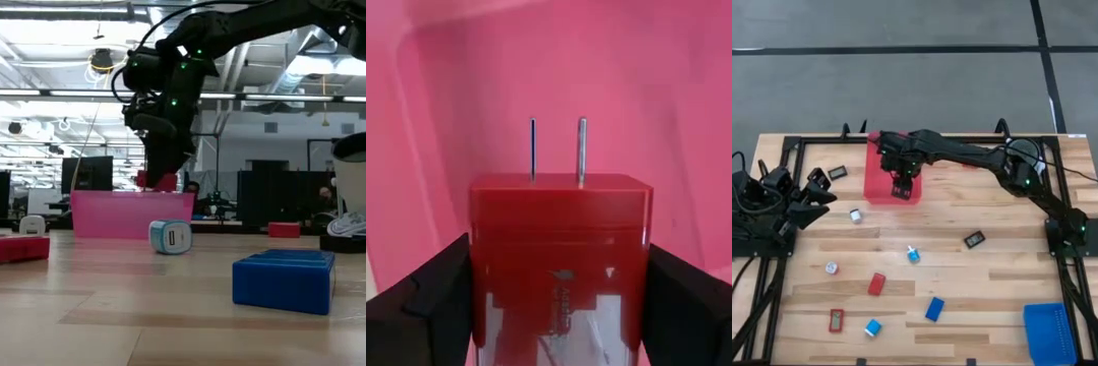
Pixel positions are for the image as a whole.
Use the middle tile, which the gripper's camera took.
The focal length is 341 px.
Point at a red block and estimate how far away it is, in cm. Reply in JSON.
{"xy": [558, 227], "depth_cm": 8.0}
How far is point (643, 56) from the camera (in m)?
0.18
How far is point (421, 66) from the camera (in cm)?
17.8
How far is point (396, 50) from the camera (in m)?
0.18
